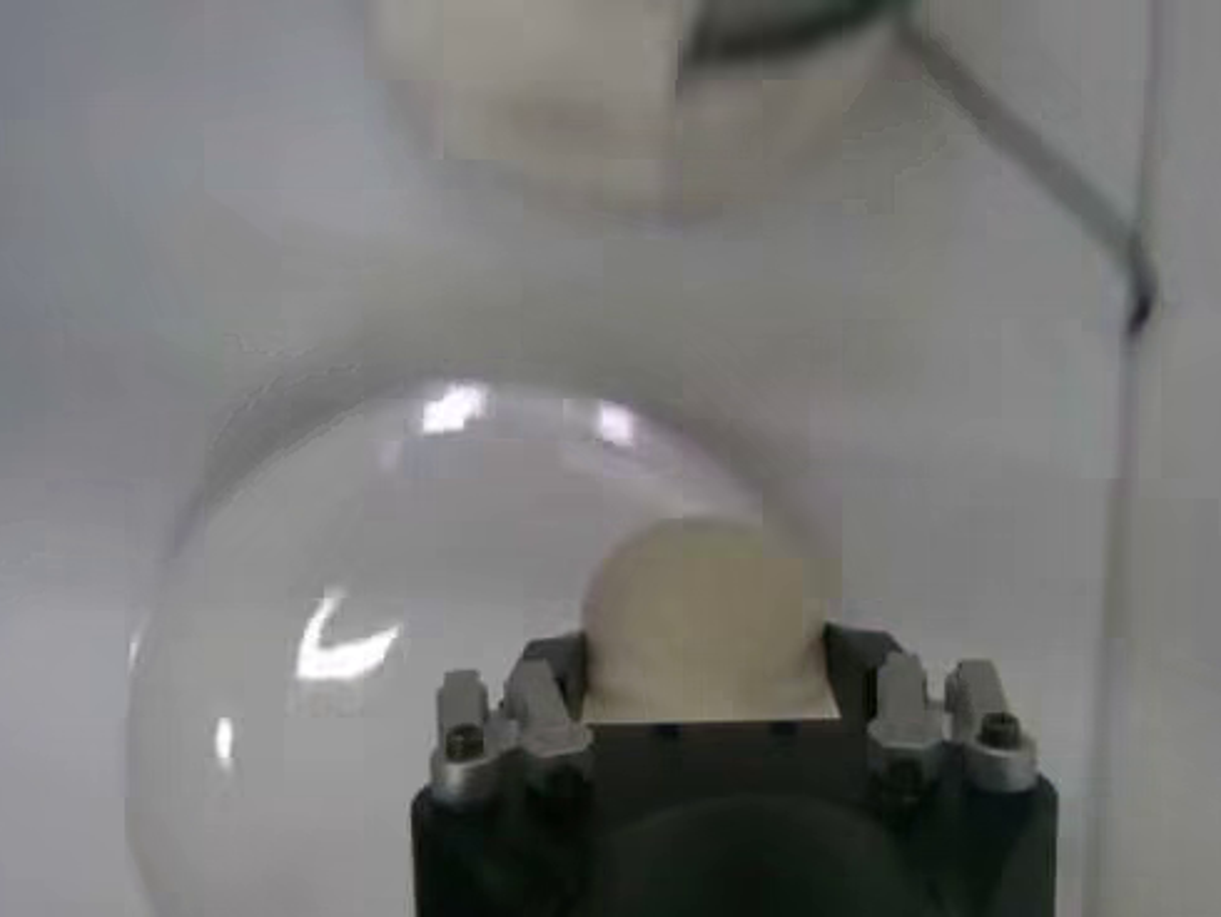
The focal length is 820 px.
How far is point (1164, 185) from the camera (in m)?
0.458
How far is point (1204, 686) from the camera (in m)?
0.437
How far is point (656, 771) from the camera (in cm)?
15.0
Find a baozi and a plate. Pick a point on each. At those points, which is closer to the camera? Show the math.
Baozi: at (703, 616), depth ≈ 22.8 cm
Plate: at (335, 674), depth ≈ 38.0 cm
Compare the depths: 22.8 < 38.0
Answer: baozi
